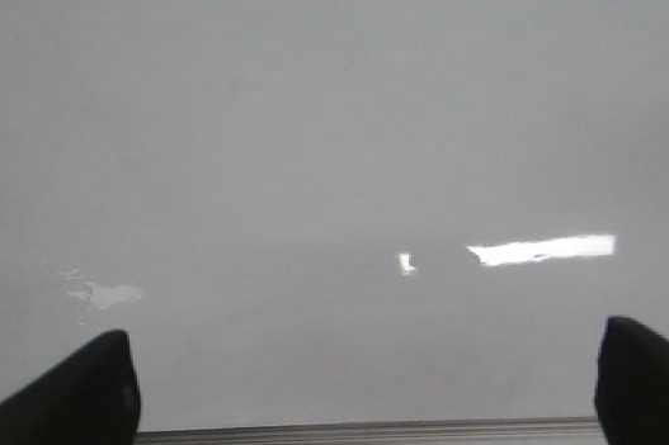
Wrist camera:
rail (x, y) = (377, 439)
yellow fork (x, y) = Yellow fork not found.
